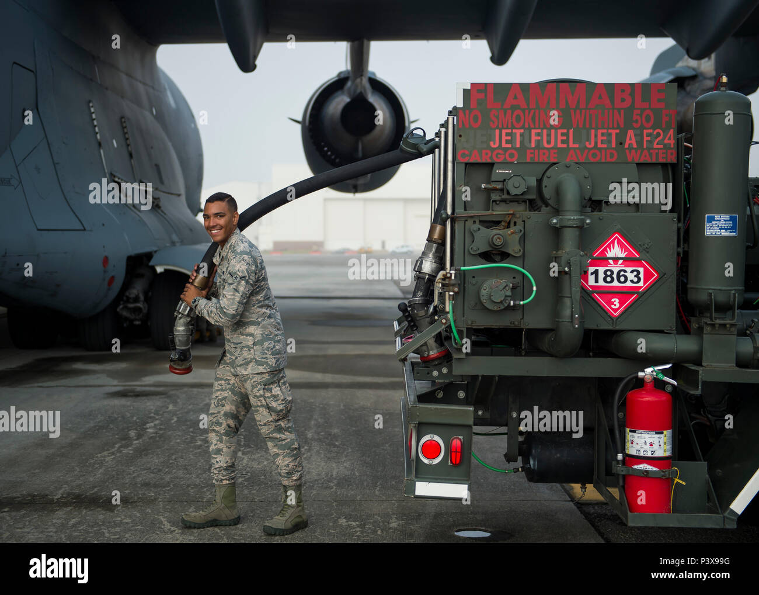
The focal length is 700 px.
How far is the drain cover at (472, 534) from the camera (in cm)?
412.9
